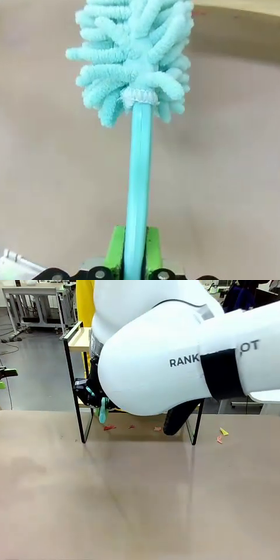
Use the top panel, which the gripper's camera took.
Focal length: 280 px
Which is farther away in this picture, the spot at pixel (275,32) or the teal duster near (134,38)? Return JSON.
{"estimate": "spot at pixel (275,32)"}
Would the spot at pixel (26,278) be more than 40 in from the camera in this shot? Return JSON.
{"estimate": false}
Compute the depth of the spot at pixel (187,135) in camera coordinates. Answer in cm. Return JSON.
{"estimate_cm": 42.7}
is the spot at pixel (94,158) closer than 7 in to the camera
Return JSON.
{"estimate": false}
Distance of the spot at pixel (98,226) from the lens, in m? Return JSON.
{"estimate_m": 0.445}
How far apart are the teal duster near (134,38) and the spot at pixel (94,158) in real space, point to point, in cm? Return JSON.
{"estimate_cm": 34.4}
